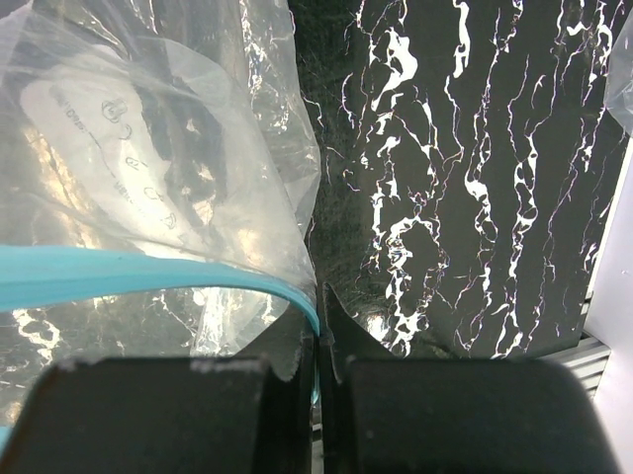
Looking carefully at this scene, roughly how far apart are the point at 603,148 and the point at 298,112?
31.7 centimetres

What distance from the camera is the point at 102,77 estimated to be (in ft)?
0.797

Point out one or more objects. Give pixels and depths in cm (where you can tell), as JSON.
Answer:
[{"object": "zipper", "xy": [139, 272]}, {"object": "zip-top bag", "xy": [149, 129], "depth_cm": 26.0}]

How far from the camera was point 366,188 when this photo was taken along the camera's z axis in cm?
32.9

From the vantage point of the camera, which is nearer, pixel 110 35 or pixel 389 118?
pixel 110 35

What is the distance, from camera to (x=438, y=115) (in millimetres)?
320

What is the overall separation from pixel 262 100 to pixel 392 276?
0.658 feet

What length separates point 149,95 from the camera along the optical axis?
25.3cm

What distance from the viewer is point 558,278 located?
447mm

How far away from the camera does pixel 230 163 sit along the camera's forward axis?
11.22 inches

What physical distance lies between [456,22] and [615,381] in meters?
0.545

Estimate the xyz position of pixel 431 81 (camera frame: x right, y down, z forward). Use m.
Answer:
(0.088, -0.127, 0.306)

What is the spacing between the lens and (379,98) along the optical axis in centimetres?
30.0

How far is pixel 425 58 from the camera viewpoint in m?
0.297

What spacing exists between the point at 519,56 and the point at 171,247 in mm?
320

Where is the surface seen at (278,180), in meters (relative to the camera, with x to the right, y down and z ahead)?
(-0.033, -0.047, 0.301)

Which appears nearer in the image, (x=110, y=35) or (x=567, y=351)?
(x=110, y=35)
